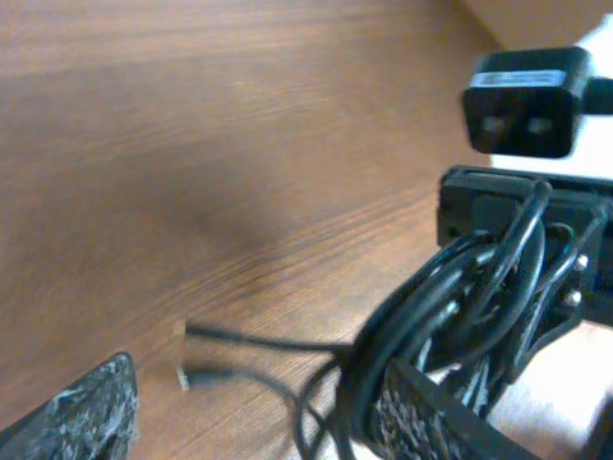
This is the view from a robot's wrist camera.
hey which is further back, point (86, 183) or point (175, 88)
point (175, 88)
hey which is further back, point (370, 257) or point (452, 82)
point (452, 82)
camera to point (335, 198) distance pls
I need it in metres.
~0.459 m
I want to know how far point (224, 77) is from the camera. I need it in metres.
~0.462 m
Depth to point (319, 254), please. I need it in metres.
~0.412 m
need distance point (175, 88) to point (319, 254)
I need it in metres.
~0.227 m
